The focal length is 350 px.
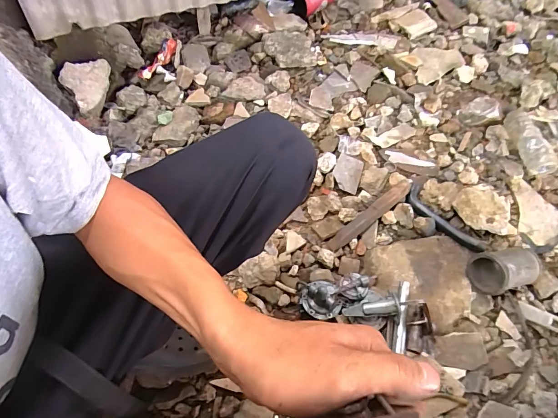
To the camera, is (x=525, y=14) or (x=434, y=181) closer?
(x=434, y=181)

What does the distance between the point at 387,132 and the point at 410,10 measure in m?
0.443

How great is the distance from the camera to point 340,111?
0.903m

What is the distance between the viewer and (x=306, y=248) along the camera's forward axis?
748mm

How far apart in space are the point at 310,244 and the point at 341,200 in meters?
0.125

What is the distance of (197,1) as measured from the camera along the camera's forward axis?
0.944 meters

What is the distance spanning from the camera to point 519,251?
677 millimetres

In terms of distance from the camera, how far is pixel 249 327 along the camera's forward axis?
0.211m

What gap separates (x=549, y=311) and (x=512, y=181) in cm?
29.2

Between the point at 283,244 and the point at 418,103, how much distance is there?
527mm

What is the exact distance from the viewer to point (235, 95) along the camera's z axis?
918mm

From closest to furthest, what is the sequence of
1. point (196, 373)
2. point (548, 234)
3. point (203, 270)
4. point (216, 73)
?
1. point (203, 270)
2. point (196, 373)
3. point (548, 234)
4. point (216, 73)

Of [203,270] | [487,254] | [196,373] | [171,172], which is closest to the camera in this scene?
[203,270]

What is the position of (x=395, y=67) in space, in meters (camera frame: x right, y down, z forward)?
(0.319, -0.387, 0.947)

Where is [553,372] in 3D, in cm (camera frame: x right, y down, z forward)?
(50.4, 30.1, 63.5)

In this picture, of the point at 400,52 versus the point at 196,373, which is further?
the point at 400,52

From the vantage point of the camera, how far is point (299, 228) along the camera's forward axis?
2.550 ft

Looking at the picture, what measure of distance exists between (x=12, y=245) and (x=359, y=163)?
715 millimetres

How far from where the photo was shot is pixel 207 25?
1017 mm

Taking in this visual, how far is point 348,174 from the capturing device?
2.695ft

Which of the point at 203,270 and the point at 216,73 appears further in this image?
the point at 216,73

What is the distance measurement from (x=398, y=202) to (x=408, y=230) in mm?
63

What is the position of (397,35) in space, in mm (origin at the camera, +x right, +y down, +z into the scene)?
(343, -504, 1003)
